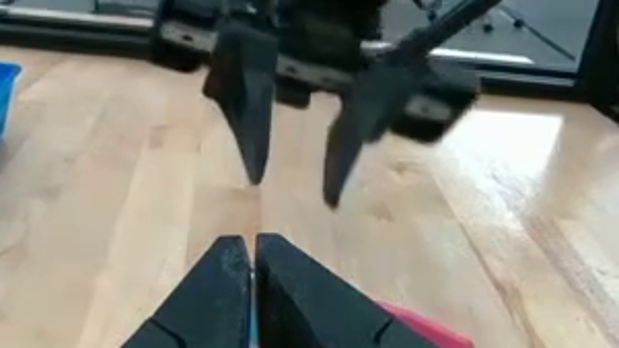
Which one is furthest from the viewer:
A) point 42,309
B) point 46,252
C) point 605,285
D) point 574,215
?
point 574,215

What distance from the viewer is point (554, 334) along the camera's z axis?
1.309 ft

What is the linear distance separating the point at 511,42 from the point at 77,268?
3.297 m

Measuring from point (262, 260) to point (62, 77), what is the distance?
612 millimetres

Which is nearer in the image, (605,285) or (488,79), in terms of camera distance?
(605,285)

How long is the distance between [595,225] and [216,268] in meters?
0.484

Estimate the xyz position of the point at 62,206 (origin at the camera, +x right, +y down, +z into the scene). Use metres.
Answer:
(-0.166, 0.023, 0.429)

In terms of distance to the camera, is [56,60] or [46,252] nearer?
[46,252]

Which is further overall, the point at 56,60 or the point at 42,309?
the point at 56,60

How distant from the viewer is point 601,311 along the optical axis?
0.428 metres

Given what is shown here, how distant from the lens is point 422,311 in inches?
15.57

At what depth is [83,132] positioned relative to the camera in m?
0.532

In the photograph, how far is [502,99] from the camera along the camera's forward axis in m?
0.760

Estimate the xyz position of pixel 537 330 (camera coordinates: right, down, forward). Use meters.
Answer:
(0.122, 0.085, 0.400)

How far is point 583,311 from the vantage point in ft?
1.394

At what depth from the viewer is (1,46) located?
701 millimetres

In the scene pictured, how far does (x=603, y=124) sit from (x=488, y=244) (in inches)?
12.75

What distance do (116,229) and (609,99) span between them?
0.583 metres

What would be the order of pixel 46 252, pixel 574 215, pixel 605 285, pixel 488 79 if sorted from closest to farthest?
1. pixel 46 252
2. pixel 605 285
3. pixel 574 215
4. pixel 488 79

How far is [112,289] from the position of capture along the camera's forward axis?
362mm

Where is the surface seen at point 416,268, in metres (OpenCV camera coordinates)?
(0.063, 0.058, 0.437)

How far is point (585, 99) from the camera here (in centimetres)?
78.9

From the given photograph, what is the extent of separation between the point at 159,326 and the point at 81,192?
40.3 centimetres
